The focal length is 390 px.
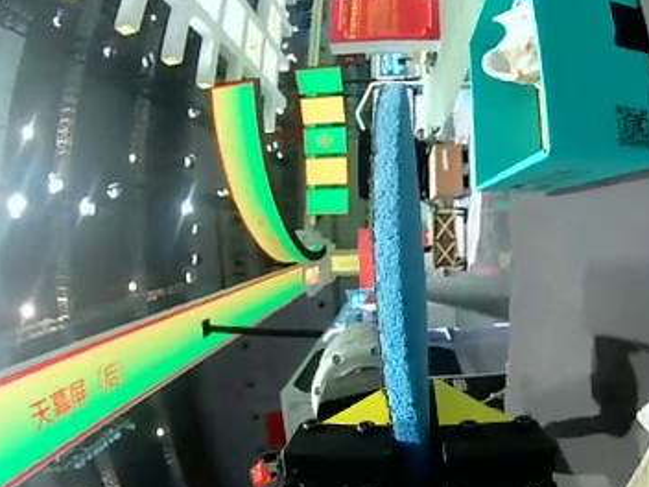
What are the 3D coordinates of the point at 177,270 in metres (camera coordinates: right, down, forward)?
(-2.914, 0.509, 7.324)

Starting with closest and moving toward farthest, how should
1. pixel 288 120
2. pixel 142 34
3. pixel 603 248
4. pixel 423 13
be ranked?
pixel 603 248, pixel 142 34, pixel 423 13, pixel 288 120

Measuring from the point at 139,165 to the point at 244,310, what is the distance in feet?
11.765

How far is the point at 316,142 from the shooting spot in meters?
7.874

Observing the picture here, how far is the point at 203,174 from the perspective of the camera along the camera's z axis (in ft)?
25.633

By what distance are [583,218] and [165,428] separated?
7.736 m

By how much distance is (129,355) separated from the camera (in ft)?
18.752

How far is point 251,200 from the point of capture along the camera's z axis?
792.2 cm

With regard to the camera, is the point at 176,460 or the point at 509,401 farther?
the point at 176,460

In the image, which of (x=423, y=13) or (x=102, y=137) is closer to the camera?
(x=102, y=137)

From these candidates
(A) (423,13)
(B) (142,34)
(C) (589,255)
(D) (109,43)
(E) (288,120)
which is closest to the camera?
(C) (589,255)

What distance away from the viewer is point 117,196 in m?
5.949

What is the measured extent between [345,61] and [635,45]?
8.258m

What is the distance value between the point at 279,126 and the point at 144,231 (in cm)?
353.5

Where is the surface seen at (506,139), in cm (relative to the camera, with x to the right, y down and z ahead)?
(32.3, -19.3, 63.7)

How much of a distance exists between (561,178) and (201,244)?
8051 mm

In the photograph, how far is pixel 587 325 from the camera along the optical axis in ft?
1.519

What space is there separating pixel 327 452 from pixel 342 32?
26.558ft

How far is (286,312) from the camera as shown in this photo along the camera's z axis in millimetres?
8499

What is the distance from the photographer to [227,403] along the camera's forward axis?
749.6 centimetres

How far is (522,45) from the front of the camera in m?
0.434

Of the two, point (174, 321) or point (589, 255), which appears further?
point (174, 321)

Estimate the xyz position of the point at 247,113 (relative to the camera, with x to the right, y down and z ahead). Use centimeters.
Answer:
(-159.0, -251.0, 733.9)
